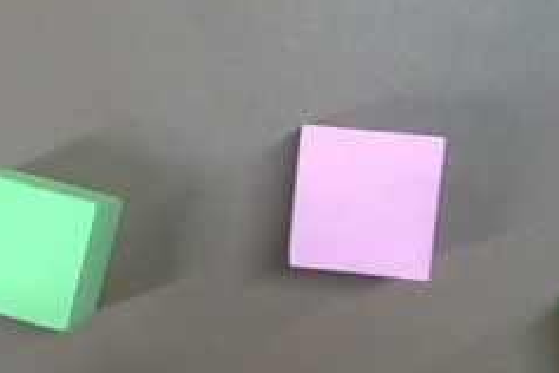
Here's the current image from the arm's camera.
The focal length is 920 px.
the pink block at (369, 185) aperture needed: 58 mm
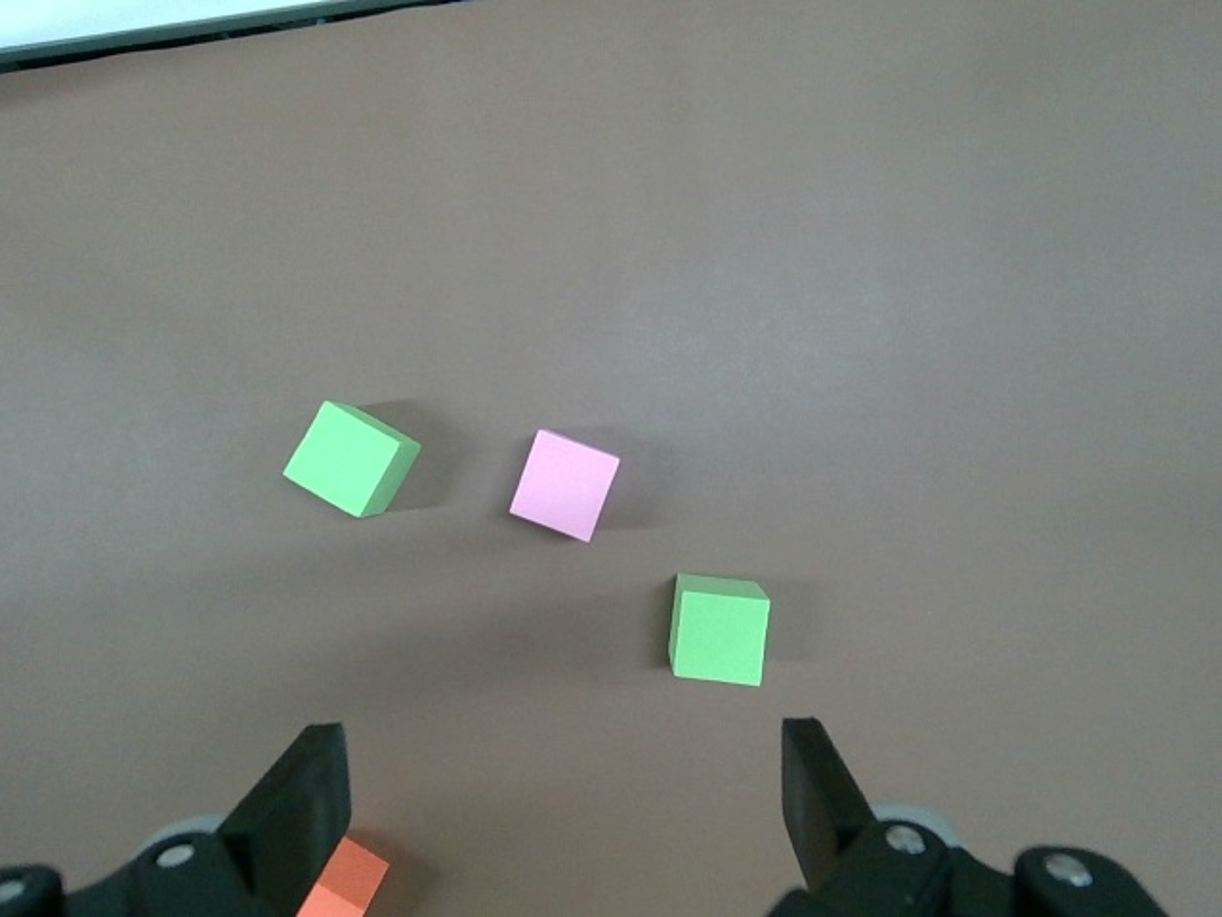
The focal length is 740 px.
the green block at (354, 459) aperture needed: 71 mm
